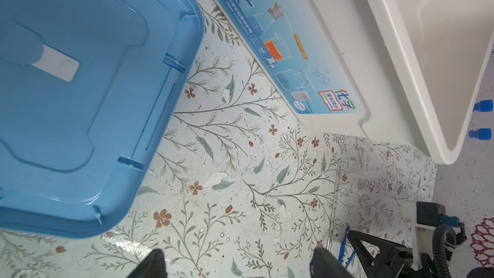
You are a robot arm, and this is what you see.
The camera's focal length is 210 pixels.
- Does the white box at pixel (441, 50) fall outside a 20 cm radius around the gripper's fingertips?
- yep
- Assuming the gripper stays put, which way should the lid at pixel (55, 99) be moved to align with it? Answer left or right.
- right
- Moving the lid at pixel (55, 99) toward the white box at pixel (441, 50): up or down, as seen in the picture?
- up
- Does sliding the lid at pixel (55, 99) across to the white box at pixel (441, 50) bring it closer to the camera or take it farther from the camera?
- farther
